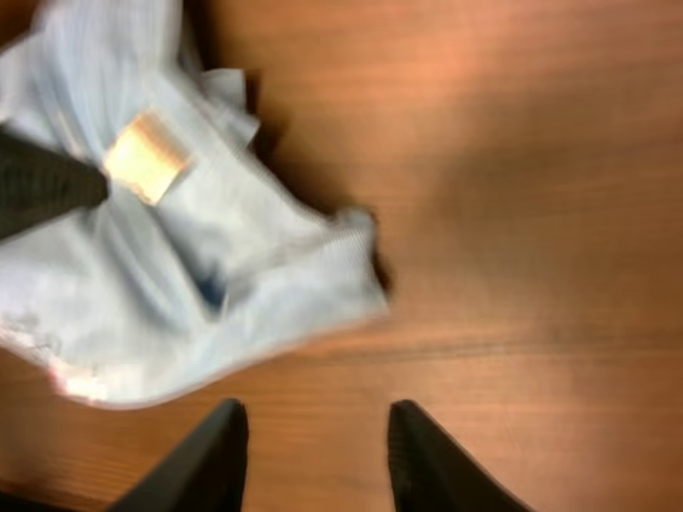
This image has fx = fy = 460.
What's the distance to the surface at column 133, row 403 from the camera position? Use a full sentence.
Seen from the camera, the surface at column 133, row 403 lies at a depth of 32.1 centimetres.
how far apart the surface at column 50, row 374 and the surface at column 527, row 222
Use a full sentence.
The surface at column 527, row 222 lies at a distance from the surface at column 50, row 374 of about 34.5 centimetres.
what depth is the surface at column 0, row 108 at
Use a full sentence.
Relative to the camera, the surface at column 0, row 108 sits at a depth of 24.1 centimetres.
Tell me whether the surface at column 527, row 222 is closer to the camera than the surface at column 50, row 374. True or false?
True
what depth is the surface at column 584, row 458 at
Use a full sentence.
The photo places the surface at column 584, row 458 at a depth of 23.7 centimetres.
